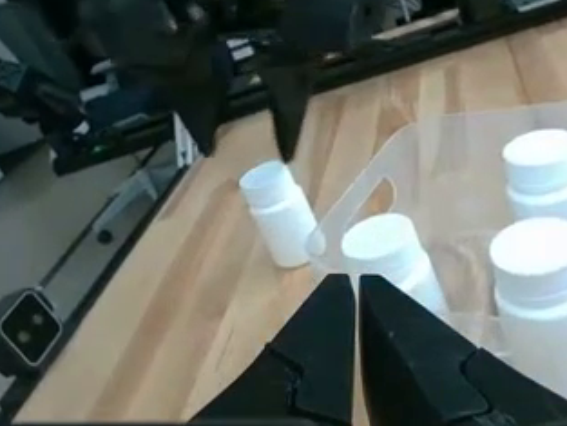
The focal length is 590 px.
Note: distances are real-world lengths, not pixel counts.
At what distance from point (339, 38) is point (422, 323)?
9.12 inches

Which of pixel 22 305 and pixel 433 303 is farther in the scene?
pixel 22 305

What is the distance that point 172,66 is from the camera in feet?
0.98

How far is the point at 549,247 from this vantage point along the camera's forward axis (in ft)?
0.76

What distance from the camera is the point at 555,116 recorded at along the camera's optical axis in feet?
1.04

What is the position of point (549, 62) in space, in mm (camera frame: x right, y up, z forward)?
(259, 146, 559)

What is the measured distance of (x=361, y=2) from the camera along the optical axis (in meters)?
0.29

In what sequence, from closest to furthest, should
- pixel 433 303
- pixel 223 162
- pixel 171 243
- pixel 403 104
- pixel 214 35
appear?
1. pixel 433 303
2. pixel 214 35
3. pixel 171 243
4. pixel 403 104
5. pixel 223 162

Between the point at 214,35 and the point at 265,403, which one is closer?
the point at 265,403

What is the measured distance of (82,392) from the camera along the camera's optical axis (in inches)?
16.11

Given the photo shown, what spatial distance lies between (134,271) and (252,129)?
0.27 metres

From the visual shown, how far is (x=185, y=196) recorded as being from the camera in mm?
636

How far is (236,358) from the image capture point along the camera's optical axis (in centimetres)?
37.4

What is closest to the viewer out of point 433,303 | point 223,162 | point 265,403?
point 265,403

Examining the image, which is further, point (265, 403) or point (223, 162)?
point (223, 162)

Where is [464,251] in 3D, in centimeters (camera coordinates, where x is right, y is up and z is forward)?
(11.5, -2.4, 36.9)

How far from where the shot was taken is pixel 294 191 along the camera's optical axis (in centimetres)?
41.7

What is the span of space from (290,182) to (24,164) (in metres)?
4.88

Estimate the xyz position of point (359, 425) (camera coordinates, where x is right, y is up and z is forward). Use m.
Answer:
(0.038, -0.104, 0.289)

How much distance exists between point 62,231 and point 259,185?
3.13m

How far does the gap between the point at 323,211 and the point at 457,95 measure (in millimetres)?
203

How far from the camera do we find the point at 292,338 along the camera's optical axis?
7.8cm

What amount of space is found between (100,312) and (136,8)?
28.7cm
